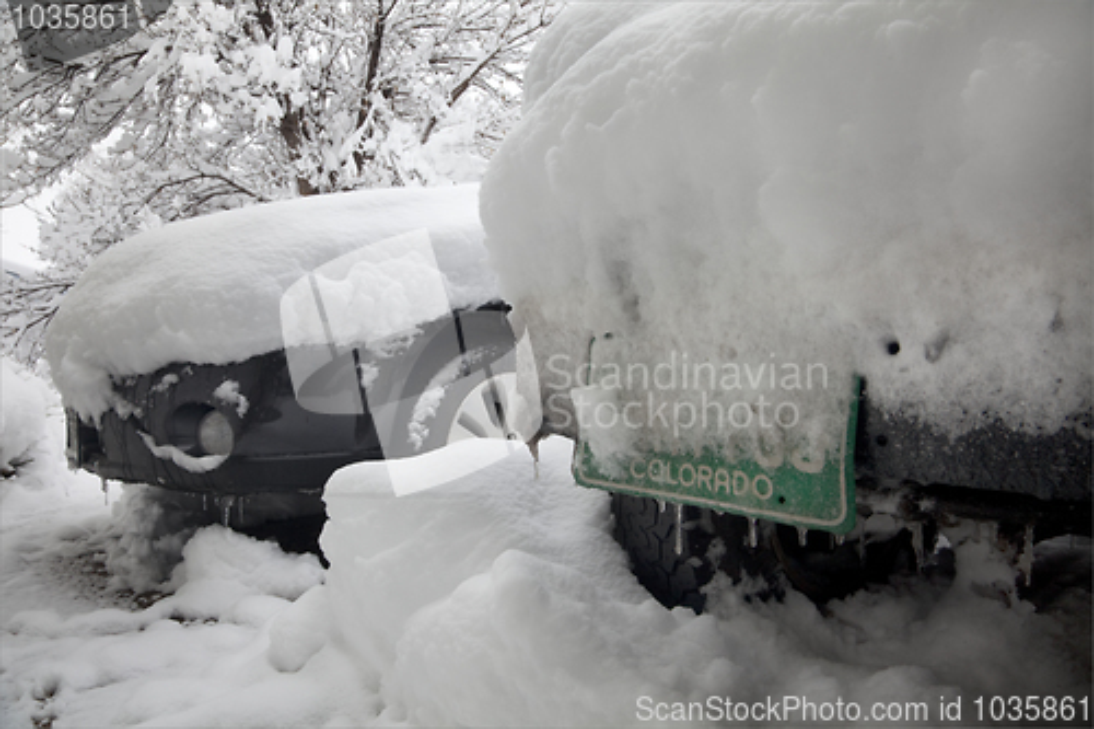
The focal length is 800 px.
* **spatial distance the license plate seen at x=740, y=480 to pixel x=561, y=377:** 28.5 centimetres
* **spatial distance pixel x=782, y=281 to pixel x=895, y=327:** 11.6 centimetres
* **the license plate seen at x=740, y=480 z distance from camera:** 85.5 centimetres
